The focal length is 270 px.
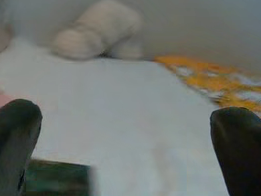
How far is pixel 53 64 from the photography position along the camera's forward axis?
1001 millimetres

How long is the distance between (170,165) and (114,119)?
197 mm

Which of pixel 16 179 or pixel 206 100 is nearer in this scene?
pixel 16 179

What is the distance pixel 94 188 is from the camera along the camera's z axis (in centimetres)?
41.1

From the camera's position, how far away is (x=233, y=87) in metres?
1.203

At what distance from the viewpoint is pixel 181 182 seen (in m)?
0.482

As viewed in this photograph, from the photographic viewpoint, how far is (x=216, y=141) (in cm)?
10.3

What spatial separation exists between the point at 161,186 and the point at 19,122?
41.0cm

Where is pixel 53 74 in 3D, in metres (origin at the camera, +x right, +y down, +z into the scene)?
(-0.258, -0.078, 0.894)

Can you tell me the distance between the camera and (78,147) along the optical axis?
51.4cm

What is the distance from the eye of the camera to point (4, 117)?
0.082 metres

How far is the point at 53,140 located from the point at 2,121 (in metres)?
0.453

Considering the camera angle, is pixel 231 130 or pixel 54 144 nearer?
pixel 231 130

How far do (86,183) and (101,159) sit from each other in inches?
3.19

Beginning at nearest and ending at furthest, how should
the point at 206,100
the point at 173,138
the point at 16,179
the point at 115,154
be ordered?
the point at 16,179, the point at 115,154, the point at 173,138, the point at 206,100

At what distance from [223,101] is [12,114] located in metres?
0.953

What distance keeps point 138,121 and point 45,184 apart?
1.098ft

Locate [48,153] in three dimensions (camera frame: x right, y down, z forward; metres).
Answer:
(-0.143, 0.097, 0.463)

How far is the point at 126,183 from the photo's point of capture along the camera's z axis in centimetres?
44.5

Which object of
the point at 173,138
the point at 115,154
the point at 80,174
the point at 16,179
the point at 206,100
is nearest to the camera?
the point at 16,179

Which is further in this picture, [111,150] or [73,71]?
[73,71]

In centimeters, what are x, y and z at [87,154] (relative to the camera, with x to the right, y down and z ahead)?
(-7.9, 10.4, 49.5)

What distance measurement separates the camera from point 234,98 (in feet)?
3.402
